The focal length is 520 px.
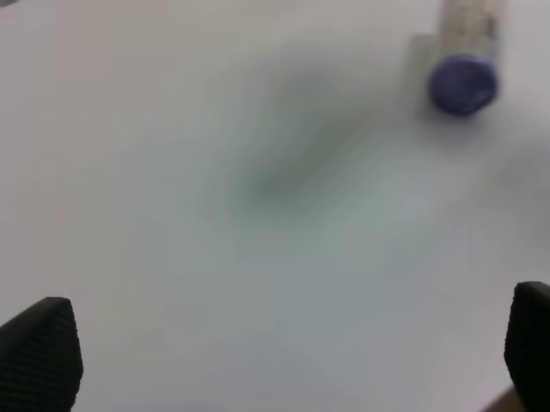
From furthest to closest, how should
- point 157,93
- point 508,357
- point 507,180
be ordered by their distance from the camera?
1. point 157,93
2. point 507,180
3. point 508,357

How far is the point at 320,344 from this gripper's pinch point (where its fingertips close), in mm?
257

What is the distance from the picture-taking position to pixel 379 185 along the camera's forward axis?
442 mm

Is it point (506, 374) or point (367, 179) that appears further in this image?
point (367, 179)

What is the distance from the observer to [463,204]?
1.416 feet

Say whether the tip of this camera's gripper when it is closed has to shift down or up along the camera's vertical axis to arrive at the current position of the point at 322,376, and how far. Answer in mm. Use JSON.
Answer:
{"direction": "down", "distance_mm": 86}

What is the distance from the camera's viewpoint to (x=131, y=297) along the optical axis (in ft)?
1.266

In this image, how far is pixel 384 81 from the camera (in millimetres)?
510

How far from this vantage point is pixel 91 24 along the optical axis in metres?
0.558

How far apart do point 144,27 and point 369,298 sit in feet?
1.223

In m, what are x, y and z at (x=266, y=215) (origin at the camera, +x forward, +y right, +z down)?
(0.426, -0.009, 0.007)

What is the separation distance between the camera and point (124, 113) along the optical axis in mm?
488

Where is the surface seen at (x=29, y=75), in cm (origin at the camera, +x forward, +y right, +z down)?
(51.4, -24.1, -12.8)

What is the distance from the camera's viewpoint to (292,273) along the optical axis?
1.303 feet

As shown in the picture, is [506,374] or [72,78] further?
[72,78]

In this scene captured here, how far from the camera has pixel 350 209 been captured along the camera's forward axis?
42.9 centimetres

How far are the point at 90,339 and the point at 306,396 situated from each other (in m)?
0.154

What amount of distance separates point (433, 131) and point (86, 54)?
34.9 cm

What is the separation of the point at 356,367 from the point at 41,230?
263 millimetres

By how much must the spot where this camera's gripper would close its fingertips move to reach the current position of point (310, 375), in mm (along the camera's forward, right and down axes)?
(234, 19, 86)

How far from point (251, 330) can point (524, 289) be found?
0.279 metres

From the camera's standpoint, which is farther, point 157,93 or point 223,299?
point 157,93

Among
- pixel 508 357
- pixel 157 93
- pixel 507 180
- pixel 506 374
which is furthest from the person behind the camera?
pixel 157 93

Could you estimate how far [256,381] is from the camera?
352 millimetres

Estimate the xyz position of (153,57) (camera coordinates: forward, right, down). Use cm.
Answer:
(53.2, -12.5, -15.1)

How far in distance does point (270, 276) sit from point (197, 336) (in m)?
0.069

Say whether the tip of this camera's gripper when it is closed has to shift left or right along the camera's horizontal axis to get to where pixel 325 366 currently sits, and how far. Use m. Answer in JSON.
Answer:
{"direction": "right", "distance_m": 0.029}
